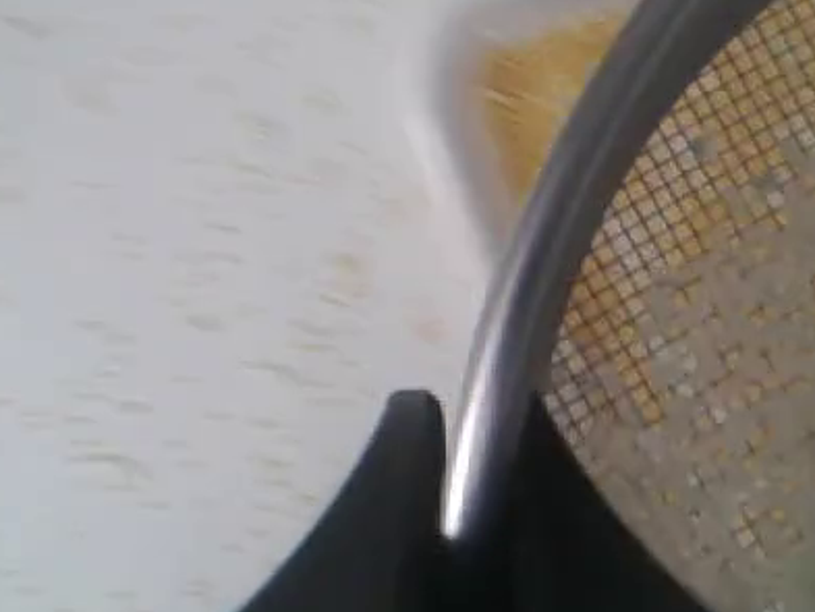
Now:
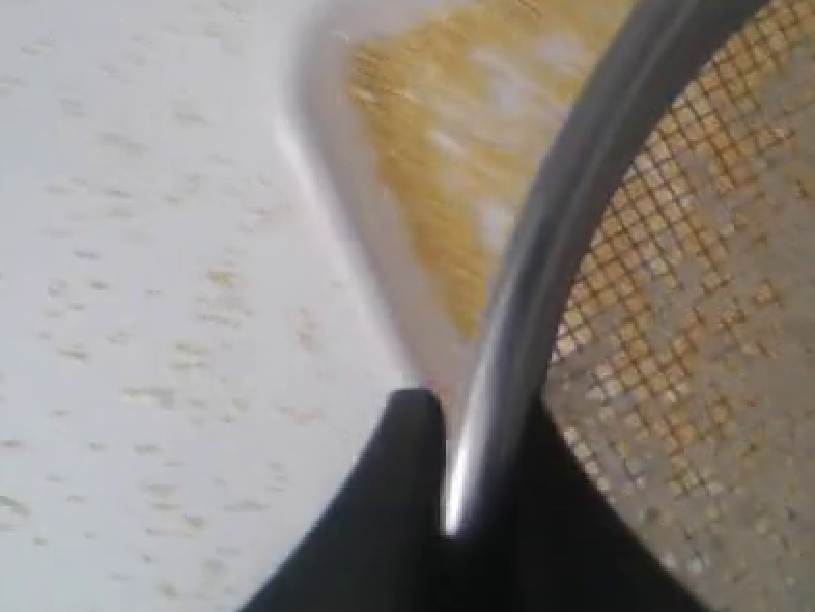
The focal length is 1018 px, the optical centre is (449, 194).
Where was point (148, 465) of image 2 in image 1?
[264, 438]
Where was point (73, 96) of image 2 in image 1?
[220, 77]
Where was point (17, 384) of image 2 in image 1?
[146, 350]
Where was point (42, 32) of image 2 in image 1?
[195, 14]
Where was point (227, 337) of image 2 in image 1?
[348, 319]
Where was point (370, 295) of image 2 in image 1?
[491, 287]
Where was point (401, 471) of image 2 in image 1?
on the gripper
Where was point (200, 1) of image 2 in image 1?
out of view
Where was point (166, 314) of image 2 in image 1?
[292, 292]
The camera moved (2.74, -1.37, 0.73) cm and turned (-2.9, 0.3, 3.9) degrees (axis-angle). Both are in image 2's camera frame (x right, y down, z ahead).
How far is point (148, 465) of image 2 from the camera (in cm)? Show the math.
Same point in image 1: (264, 438)
Lens distortion: small
Without the rotation = (264, 438) rotated by (2.9, -0.3, -3.9) degrees = (276, 396)
Disparity in x = 276 - 148 = 128 px
Pixels from centre = 276 - 449 = -173 px
Depth = (focal length * move right - pixels from centre * move ahead) / disparity = (1018 * 2.74 - (-173) * 0.73) / 128 = (2789.32 - (-126.29)) / 128 = 2915.61 / 128 = 22.8 cm
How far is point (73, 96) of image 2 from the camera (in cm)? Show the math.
Same point in image 1: (220, 77)
Lens distortion: small
Without the rotation = (220, 77) rotated by (2.9, -0.3, -3.9) degrees = (204, 41)
Disparity in x = 204 - 73 = 131 px
Pixels from centre = 204 - 449 = -245 px
Depth = (focal length * move right - pixels from centre * move ahead) / disparity = (1018 * 2.74 - (-245) * 0.73) / 131 = (2789.32 - (-178.85)) / 131 = 2968.17 / 131 = 22.7 cm
